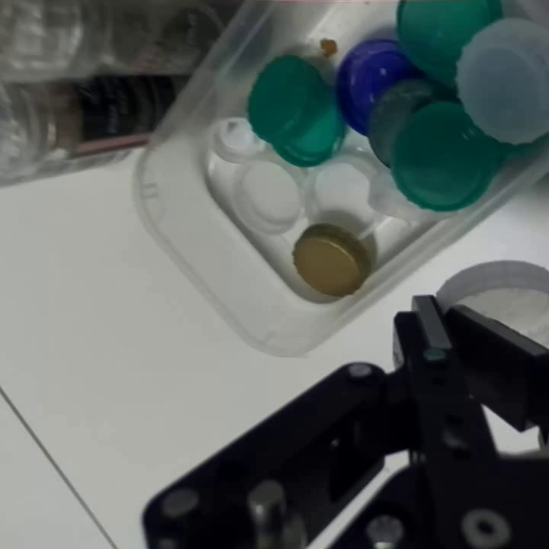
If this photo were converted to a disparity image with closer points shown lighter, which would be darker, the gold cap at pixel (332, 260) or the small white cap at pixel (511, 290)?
the gold cap
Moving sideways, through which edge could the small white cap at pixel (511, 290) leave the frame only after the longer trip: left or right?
left
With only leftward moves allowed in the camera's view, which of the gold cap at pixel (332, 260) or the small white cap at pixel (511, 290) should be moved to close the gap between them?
the small white cap
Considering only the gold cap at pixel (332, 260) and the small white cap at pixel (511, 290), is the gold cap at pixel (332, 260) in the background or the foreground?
the background
